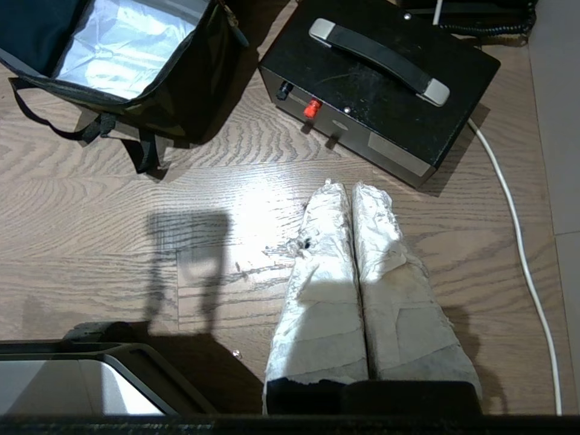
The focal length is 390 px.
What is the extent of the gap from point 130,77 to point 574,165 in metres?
0.729

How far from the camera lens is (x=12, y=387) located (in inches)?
14.82

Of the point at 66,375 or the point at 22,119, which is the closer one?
the point at 66,375

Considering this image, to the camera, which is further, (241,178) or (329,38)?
(241,178)

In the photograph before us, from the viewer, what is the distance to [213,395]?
61.4cm

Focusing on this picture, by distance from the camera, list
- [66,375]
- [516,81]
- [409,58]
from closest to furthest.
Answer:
[66,375] → [409,58] → [516,81]

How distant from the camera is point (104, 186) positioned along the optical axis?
0.677 meters

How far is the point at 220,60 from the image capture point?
0.609 meters

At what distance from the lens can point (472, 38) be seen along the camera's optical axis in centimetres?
63.2

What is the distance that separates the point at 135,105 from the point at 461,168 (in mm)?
498

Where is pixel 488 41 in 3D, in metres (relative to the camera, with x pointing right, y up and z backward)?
(0.337, 0.300, -0.633)

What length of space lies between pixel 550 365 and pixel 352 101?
1.671 feet

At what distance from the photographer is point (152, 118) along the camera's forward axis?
55.7 centimetres

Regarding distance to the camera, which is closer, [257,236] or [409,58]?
[409,58]

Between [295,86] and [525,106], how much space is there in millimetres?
404

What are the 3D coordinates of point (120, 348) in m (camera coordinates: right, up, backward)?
(-0.169, -0.131, -0.393)

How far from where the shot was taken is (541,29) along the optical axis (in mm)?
588

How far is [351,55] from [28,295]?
64.1 cm

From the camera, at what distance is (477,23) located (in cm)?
60.8

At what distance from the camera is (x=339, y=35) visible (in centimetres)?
49.8

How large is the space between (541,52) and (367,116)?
350 millimetres

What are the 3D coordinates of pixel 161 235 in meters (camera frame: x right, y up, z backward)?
(-0.215, -0.031, -0.655)

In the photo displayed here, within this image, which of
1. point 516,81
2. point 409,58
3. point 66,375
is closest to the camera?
point 66,375
